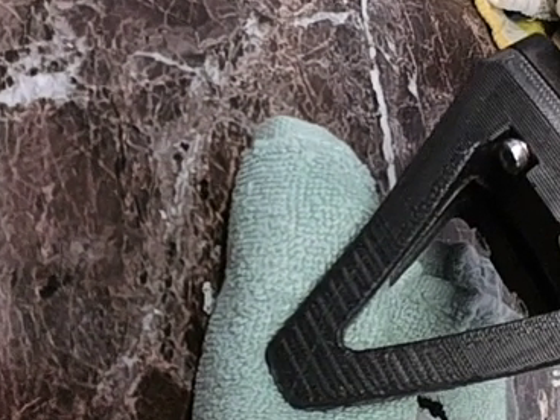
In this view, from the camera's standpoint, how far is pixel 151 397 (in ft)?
0.36

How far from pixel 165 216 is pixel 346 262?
48 mm

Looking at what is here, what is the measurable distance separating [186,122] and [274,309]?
0.186 feet

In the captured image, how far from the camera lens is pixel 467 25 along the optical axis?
265 mm

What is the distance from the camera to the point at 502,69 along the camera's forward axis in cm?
9.4

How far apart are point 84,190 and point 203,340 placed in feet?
0.15

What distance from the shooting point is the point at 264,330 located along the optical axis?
103mm

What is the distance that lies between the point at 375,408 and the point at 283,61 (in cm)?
11.0

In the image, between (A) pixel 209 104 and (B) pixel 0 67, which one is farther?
(A) pixel 209 104

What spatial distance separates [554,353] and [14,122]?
0.387 ft

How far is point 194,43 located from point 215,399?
9.5 centimetres

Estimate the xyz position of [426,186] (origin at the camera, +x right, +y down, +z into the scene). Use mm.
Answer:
(28, -4, 97)

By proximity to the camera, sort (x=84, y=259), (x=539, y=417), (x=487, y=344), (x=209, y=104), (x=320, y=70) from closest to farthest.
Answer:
(x=487, y=344) → (x=84, y=259) → (x=209, y=104) → (x=320, y=70) → (x=539, y=417)

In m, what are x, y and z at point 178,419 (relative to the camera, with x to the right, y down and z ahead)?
(-0.023, 0.049, 0.113)

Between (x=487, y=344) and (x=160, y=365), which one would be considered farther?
(x=160, y=365)

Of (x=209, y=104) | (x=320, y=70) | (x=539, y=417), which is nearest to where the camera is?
(x=209, y=104)

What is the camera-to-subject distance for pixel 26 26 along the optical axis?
0.11m

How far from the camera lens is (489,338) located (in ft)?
0.28

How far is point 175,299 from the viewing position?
0.396ft

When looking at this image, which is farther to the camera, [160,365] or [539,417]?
[539,417]

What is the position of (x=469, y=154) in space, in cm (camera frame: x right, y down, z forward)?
(3.6, -1.1, 9.5)

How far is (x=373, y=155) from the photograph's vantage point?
18.1 cm

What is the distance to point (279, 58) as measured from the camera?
162 millimetres
